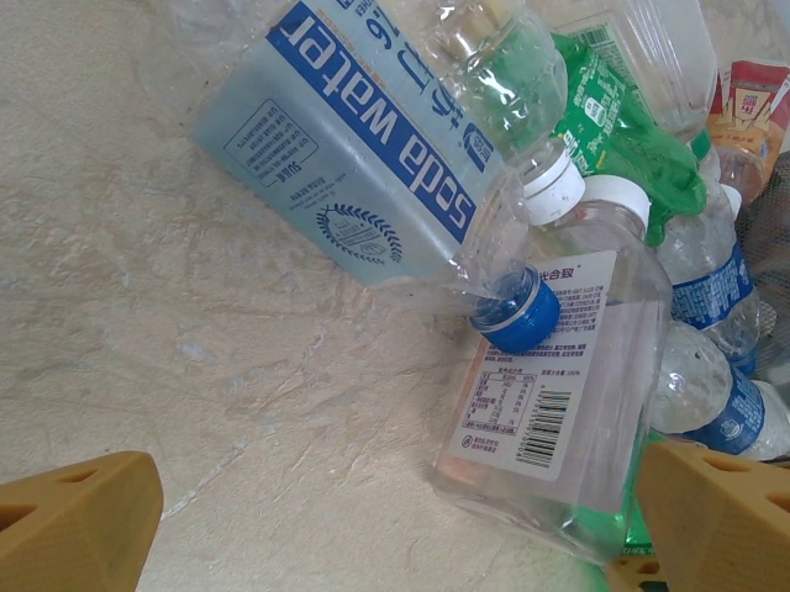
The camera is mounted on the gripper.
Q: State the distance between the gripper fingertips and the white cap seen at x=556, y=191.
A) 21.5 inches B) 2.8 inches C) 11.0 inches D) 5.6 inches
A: D
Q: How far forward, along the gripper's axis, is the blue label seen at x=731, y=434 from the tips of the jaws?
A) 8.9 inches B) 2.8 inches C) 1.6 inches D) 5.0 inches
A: D
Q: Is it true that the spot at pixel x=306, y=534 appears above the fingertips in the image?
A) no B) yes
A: A
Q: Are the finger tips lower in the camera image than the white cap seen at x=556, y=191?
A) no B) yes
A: B
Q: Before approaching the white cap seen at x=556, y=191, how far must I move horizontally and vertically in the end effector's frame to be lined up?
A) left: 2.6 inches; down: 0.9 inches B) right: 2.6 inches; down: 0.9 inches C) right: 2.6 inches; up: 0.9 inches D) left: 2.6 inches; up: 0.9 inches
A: C
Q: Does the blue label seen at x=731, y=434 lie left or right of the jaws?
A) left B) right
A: B
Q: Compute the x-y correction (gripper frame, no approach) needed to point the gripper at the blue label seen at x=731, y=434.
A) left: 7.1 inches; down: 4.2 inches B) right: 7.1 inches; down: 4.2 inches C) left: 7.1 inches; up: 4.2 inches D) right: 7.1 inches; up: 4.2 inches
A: B
